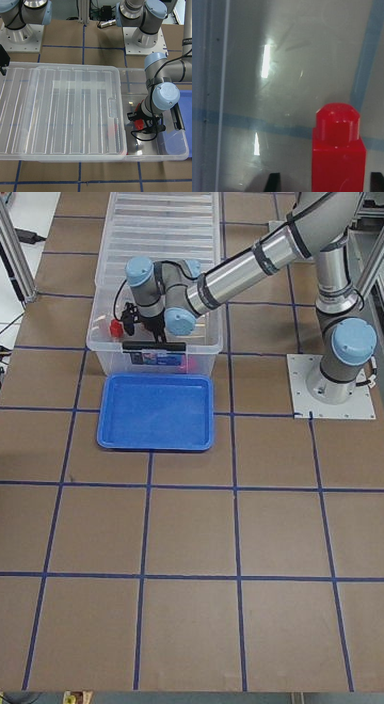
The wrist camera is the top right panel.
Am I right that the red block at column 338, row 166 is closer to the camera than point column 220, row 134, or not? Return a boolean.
true
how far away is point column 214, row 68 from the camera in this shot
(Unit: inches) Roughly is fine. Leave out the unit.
6
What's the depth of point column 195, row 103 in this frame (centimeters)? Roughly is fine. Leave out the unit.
16
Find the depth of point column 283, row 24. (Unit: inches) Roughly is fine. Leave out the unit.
6
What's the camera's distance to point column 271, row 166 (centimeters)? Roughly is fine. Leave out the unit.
17
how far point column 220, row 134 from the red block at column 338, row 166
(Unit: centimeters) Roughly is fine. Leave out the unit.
9
